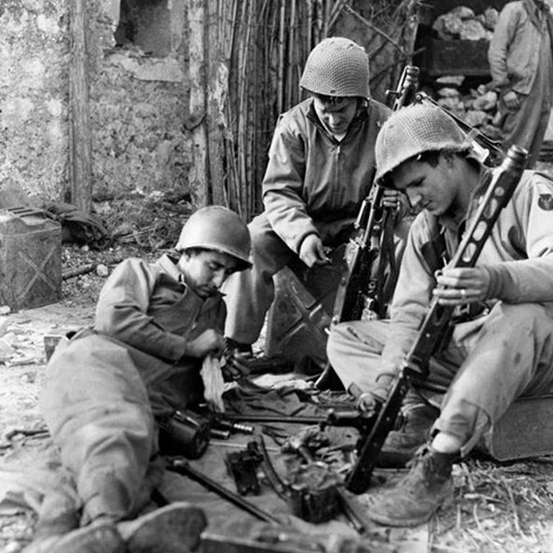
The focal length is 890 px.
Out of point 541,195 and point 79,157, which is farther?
point 79,157

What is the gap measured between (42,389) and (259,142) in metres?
4.90

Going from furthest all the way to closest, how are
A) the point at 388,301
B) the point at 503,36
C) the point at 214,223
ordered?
the point at 503,36 → the point at 388,301 → the point at 214,223

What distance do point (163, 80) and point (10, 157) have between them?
1.59 meters

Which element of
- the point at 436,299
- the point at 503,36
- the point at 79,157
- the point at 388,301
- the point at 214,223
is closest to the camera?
the point at 436,299

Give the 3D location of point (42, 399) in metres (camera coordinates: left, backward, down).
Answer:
(0.92, -3.50, 0.48)

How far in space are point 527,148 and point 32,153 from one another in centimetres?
553

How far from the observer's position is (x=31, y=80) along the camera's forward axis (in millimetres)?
7571

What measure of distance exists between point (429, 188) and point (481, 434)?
1.03 meters

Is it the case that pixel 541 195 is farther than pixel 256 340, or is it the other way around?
pixel 256 340

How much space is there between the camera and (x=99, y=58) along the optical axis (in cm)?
787

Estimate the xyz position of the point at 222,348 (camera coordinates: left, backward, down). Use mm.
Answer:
(253, -4147, 335)

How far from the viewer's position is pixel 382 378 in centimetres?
381

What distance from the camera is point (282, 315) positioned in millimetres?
5318

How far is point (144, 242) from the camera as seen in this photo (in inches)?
314

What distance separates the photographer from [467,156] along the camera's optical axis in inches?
148

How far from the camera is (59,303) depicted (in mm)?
6579

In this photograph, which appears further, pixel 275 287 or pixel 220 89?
pixel 220 89

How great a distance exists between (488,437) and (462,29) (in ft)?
25.5

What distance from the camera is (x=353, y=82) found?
16.5 ft

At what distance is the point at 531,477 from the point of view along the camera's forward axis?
3.81 metres

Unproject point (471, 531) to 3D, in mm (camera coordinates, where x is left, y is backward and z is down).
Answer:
(-733, -3352, 956)

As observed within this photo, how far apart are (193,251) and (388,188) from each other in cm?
96
